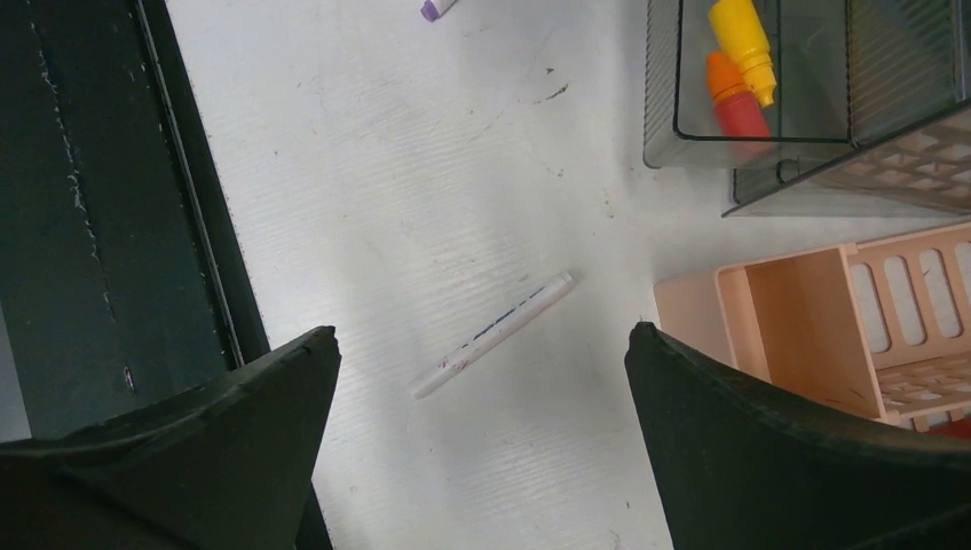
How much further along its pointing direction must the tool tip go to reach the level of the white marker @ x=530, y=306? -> 10.4 centimetres
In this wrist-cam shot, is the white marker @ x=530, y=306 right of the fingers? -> yes
